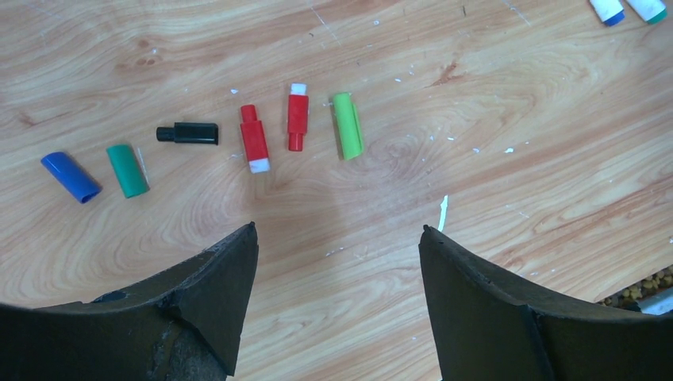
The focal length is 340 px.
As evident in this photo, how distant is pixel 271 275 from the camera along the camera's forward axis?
0.725ft

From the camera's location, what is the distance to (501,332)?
75 millimetres

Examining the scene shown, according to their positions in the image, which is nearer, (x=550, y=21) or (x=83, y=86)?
(x=83, y=86)

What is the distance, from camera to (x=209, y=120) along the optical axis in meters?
0.211

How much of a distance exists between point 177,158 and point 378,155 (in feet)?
0.417

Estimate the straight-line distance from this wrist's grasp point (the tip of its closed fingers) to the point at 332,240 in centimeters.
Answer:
7.9

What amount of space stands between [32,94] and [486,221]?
0.295m

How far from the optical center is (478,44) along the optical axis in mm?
240

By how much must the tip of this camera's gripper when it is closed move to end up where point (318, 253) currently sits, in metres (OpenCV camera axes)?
(-0.014, 0.022, 0.076)

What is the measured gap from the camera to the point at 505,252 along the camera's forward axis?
0.819 ft

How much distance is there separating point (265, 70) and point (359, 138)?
7.3 centimetres

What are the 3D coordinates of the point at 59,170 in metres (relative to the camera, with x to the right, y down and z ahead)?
(-0.159, -0.013, 0.189)

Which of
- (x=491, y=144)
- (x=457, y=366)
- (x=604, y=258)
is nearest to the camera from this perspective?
(x=457, y=366)

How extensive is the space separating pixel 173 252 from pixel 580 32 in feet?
1.069

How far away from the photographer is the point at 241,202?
21.6 centimetres

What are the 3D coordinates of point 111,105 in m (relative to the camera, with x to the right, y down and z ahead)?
(-0.137, -0.052, 0.201)

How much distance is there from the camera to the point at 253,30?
0.700 ft

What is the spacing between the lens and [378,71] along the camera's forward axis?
0.749ft

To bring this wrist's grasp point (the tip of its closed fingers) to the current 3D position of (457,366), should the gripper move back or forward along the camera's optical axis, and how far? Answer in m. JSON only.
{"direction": "back", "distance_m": 0.048}

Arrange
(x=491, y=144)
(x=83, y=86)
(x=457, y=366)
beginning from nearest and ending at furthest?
(x=457, y=366) → (x=83, y=86) → (x=491, y=144)

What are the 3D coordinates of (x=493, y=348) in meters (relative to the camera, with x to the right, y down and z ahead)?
(0.035, 0.036, 0.079)

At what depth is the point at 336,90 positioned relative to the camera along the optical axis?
0.224m

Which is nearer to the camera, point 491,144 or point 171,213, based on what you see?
point 171,213

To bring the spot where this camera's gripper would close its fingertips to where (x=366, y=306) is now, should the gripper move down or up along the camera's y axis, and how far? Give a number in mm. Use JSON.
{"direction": "down", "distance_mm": 59}

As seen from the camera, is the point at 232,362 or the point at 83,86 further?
the point at 83,86

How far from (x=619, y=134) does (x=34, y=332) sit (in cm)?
34.2

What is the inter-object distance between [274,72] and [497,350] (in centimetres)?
19.5
